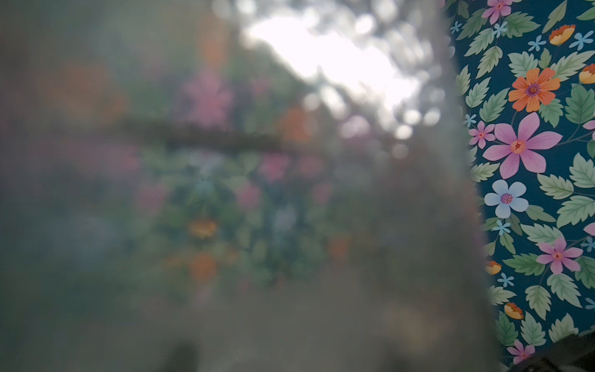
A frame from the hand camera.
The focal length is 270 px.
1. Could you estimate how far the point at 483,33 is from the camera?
640 mm
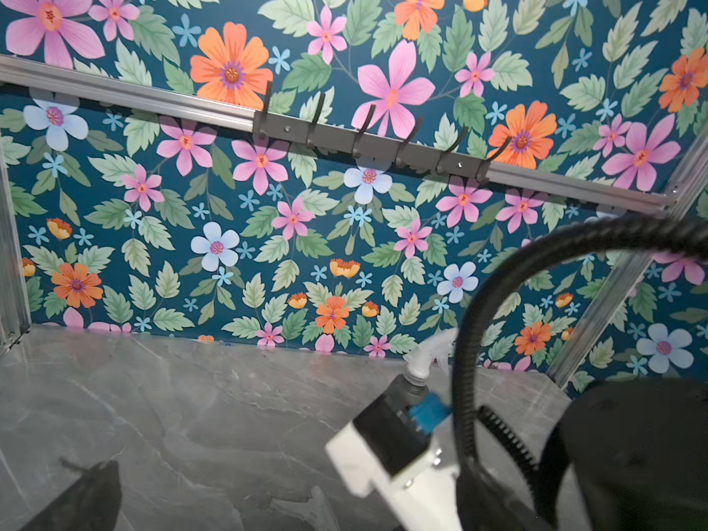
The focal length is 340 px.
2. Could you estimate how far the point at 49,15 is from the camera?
405 mm
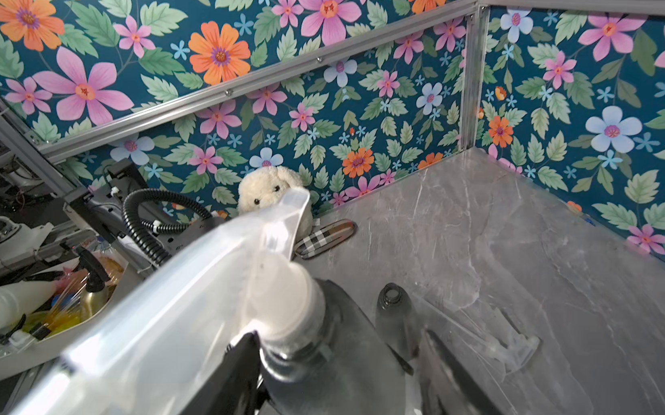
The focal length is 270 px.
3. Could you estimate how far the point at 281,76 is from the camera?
575 mm
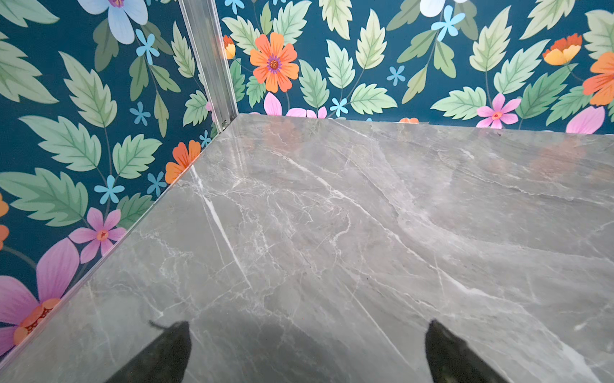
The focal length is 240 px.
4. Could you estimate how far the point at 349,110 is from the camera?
437 mm
